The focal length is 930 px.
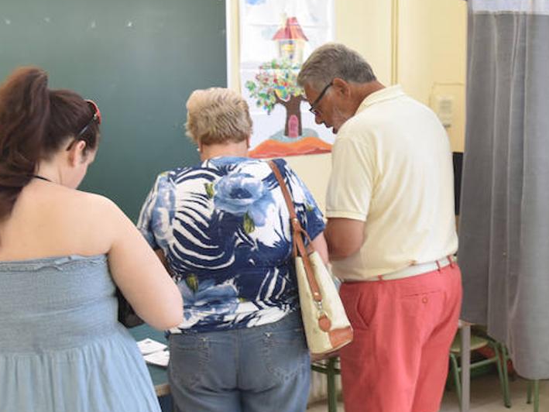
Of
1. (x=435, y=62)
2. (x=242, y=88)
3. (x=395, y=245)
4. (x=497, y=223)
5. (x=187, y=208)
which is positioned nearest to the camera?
(x=187, y=208)

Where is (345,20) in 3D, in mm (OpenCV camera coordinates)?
(310, -805, 4051)

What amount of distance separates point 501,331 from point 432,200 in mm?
748

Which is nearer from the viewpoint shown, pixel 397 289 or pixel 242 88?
pixel 397 289

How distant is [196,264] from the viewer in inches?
84.7

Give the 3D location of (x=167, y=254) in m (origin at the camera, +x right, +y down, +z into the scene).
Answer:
(-0.25, 0.11, 2.18)

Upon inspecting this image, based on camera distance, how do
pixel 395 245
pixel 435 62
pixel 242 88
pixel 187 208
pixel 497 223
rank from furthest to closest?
1. pixel 435 62
2. pixel 242 88
3. pixel 497 223
4. pixel 395 245
5. pixel 187 208

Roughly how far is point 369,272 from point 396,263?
3.1 inches

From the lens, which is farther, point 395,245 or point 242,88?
point 242,88

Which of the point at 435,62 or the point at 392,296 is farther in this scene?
the point at 435,62

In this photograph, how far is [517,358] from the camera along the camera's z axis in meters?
2.95

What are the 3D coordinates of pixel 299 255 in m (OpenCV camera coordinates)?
(0.06, 0.12, 2.22)

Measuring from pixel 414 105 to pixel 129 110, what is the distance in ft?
4.10

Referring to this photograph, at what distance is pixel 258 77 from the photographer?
377cm

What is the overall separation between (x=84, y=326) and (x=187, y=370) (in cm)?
50

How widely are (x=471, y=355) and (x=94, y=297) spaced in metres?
2.90

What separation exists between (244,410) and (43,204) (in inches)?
33.4

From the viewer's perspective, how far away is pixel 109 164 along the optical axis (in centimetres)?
339

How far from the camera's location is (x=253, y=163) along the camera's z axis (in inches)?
85.9

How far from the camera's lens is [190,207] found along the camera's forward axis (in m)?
2.13

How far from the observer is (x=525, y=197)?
112 inches

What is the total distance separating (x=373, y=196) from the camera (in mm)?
2491

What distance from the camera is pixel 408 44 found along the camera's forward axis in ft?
14.1
